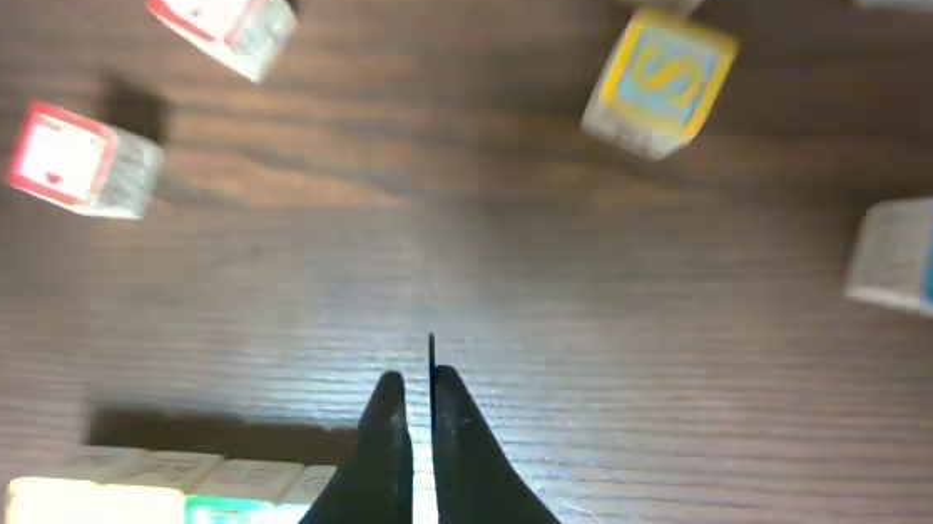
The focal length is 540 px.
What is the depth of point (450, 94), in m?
0.196
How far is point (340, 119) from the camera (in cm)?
20.1
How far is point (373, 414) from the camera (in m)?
0.078
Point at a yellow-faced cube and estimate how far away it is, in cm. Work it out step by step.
Pixel: (672, 56)
Opposite edges: (630, 150), (688, 22)
Size in pixels = √((688 − 630)² + (150 − 22)²) = 141 px
True size ≈ 4.2 cm
Distance from the camera = focal length × true size ÷ size in pixels = 540 × 4.2 ÷ 141 = 16.1 cm
